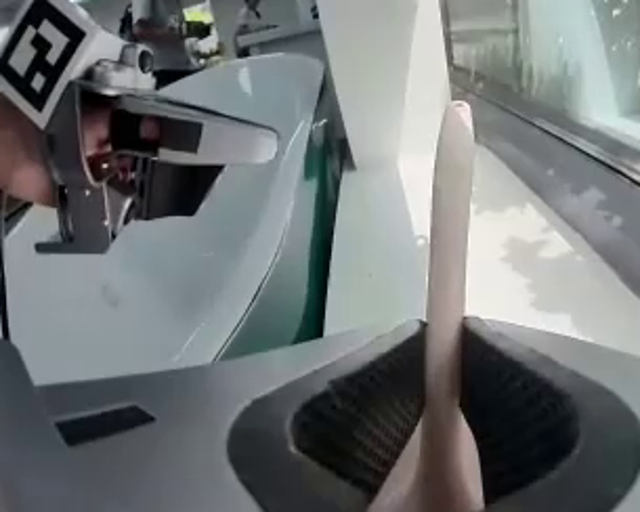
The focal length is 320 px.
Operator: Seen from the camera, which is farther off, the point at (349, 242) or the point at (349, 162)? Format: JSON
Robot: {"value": "point at (349, 162)"}
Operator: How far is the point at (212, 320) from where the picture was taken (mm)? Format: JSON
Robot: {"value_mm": 241}
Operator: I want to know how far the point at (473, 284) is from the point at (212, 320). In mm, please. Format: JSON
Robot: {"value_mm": 233}
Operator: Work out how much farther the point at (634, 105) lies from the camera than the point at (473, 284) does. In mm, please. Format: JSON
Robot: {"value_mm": 119}
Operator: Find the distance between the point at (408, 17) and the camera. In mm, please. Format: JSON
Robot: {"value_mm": 429}
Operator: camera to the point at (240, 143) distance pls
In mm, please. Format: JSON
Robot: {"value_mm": 219}
